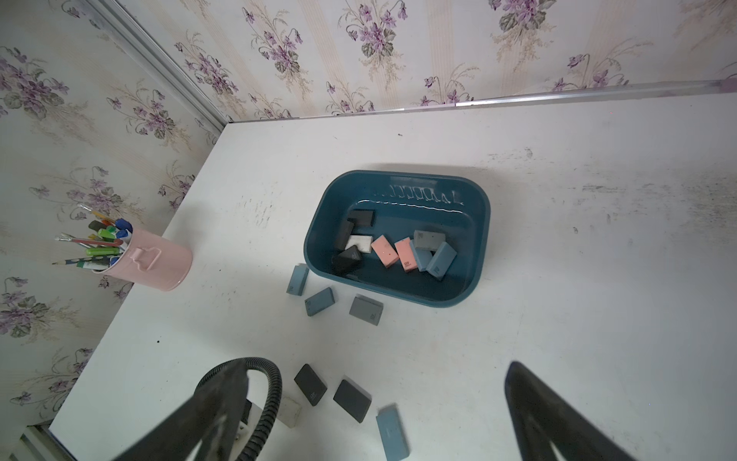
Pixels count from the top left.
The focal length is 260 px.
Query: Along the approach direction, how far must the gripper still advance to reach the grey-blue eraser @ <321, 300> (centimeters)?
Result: 24.6 centimeters
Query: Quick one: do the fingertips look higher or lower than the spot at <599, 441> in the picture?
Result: higher
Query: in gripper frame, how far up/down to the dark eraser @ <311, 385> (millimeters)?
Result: down by 244 millimeters
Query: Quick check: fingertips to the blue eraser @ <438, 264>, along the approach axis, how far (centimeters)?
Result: 23.1 centimeters
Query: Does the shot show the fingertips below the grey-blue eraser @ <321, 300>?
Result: yes
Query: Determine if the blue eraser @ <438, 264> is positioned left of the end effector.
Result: no
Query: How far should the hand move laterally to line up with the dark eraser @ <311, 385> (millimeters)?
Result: left by 83 millimeters
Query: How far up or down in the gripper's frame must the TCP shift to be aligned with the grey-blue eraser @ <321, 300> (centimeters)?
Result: down by 18.0 centimeters
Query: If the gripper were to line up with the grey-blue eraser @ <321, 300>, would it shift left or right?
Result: left
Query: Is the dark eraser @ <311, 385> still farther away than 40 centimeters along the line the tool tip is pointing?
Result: no
